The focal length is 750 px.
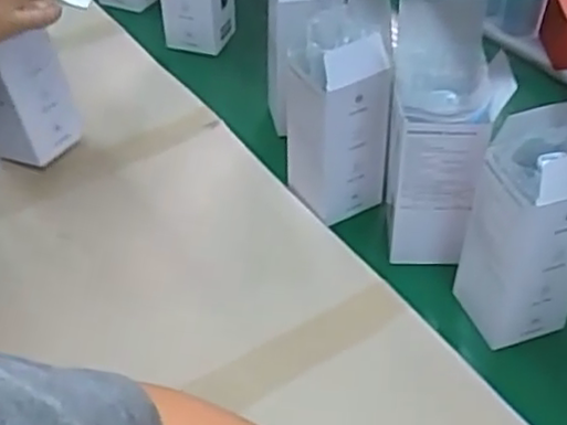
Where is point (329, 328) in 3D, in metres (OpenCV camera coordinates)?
(0.040, 0.100, 0.641)

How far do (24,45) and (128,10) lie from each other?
1.319ft

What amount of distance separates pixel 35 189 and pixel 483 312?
46.5 cm

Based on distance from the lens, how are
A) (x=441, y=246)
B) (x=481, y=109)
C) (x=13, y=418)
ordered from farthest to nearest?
(x=441, y=246), (x=481, y=109), (x=13, y=418)

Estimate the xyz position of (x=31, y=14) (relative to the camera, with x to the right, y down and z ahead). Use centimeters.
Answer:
(-21.3, -16.7, 64.1)

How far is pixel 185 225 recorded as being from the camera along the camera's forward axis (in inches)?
29.48

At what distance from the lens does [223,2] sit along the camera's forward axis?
1.021m

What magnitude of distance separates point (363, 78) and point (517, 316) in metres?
0.239

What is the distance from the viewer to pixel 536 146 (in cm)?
56.1

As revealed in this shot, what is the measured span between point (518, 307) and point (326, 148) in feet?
0.832

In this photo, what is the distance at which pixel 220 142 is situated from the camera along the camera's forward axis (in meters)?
0.796

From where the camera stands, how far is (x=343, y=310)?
64.8cm

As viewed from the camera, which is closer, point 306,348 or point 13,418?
point 13,418

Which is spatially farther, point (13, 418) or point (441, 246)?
point (441, 246)

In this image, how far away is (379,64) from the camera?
63.6 centimetres

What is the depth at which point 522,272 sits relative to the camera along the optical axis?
58.9cm

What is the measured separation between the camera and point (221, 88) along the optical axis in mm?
1054

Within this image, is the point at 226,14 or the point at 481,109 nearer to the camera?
the point at 481,109

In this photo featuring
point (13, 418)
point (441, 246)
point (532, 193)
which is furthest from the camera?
point (441, 246)

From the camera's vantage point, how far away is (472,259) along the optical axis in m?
0.617

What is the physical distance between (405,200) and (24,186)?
397 mm

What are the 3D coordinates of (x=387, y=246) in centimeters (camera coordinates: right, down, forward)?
(10.1, 3.3, 72.3)

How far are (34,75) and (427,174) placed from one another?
398 millimetres
